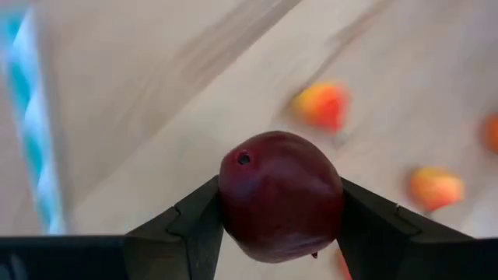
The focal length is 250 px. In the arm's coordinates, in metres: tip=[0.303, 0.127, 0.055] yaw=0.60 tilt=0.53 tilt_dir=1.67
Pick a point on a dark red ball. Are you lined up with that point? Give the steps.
Dark red ball: at (281, 195)
Going straight down, the gripper lands at: (274, 184)
Error right in the picture ~ -0.008 m, ignoring height (the point only appears right of the landing spot because of the viewpoint)
Error up in the picture ~ -0.002 m
Picture right, in the arm's axes = (cos(yaw), sin(yaw)) = (cos(0.60), sin(0.60)) = (0.825, 0.565)
Picture up, in the arm's axes = (-sin(yaw), cos(yaw)) = (-0.565, 0.825)
Move = error right * picture right + error up * picture up = -0.008 * (0.825, 0.565) + (-0.002) * (-0.565, 0.825) = (-0.005, -0.006) m
Target = tip + move = (0.303, 0.127) + (-0.005, -0.006) = (0.298, 0.121) m
Distance to move = sqrt((-0.005)**2 + (-0.006)**2) = 0.008 m
Lined up (within 0.02 m)? 0.008 < 0.02, so yes
